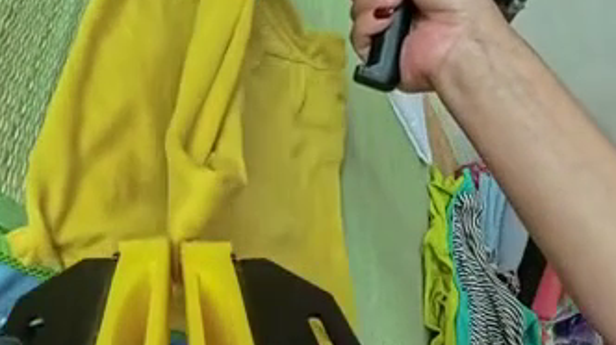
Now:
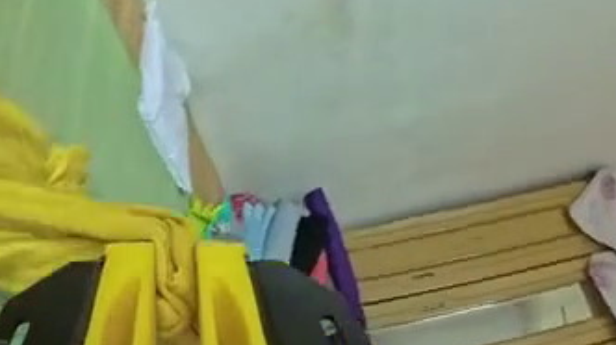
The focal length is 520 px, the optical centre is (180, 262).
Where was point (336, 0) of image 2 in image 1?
out of view
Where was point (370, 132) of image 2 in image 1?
[607, 93]
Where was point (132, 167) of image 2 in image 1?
[380, 139]
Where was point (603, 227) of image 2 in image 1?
out of view
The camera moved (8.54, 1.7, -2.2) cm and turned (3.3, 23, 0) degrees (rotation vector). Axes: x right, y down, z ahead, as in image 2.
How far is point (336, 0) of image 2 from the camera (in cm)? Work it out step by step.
Match in image 1: out of view, so can't triangulate
Depth by eye ≈ 148.5 cm
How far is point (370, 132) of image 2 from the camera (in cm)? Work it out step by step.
Match in image 1: (607, 93)
Lens distortion: too large to triangulate
Depth by eye ≈ 207.3 cm
